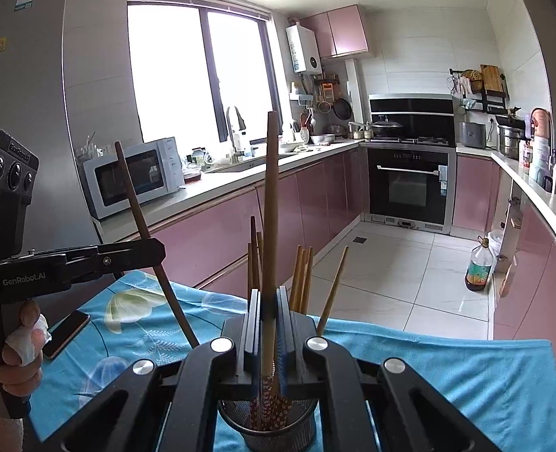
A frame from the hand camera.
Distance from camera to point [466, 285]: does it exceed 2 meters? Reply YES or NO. NO
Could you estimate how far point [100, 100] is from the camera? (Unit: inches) 38.4 inches
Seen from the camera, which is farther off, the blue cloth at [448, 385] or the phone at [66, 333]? the phone
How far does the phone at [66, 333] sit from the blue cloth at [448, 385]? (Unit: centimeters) 68.3 centimeters
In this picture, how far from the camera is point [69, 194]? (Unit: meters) 0.505 meters
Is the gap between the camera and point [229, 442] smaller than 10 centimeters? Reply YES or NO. NO
